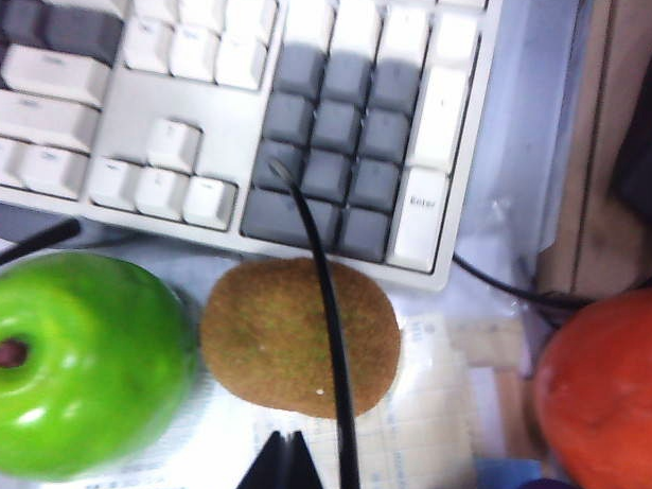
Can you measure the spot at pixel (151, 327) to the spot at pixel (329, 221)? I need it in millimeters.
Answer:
72 millimeters
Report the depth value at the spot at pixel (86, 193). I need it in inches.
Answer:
7.7 inches
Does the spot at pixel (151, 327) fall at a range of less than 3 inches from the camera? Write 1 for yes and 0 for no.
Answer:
0
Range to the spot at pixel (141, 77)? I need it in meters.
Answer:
0.194 meters
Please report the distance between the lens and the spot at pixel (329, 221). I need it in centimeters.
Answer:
17.9 centimeters
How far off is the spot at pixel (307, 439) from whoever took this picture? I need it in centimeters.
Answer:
19.4 centimeters
